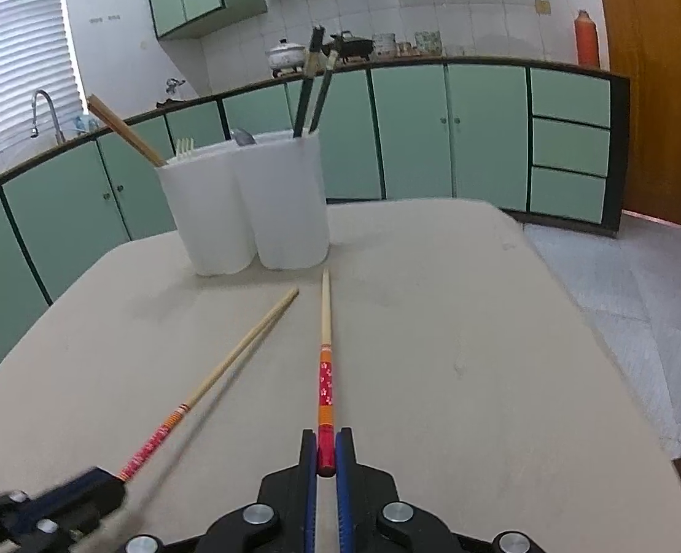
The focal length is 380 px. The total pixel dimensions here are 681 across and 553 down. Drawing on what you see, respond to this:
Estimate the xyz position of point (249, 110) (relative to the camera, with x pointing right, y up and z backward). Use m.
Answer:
(-0.510, 0.992, -2.016)

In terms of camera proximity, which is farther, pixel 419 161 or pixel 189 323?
pixel 419 161

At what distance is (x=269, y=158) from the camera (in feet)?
0.973

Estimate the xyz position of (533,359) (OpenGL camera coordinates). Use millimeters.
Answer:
(119, -46, -206)

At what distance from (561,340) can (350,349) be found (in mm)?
142

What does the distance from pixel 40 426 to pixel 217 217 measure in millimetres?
239

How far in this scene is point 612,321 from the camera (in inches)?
38.42

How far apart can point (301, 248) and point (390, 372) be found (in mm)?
165

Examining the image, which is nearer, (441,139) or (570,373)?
(570,373)

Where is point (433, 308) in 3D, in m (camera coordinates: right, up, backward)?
(0.067, -0.022, -0.266)

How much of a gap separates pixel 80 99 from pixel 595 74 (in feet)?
8.624

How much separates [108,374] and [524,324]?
12.28 inches

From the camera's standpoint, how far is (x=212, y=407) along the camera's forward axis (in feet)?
0.677

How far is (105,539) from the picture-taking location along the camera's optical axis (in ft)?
0.414

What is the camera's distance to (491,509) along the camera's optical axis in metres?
0.129

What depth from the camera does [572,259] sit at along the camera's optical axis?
1.339 m

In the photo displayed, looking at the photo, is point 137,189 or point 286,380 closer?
point 286,380

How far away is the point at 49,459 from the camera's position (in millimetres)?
174

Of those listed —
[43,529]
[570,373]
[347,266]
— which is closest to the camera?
[43,529]

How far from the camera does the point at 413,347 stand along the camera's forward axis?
0.761 feet

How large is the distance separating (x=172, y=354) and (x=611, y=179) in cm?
181.8

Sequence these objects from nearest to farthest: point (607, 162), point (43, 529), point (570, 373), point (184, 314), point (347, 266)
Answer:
point (43, 529) → point (570, 373) → point (184, 314) → point (347, 266) → point (607, 162)

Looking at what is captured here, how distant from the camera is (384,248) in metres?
0.363
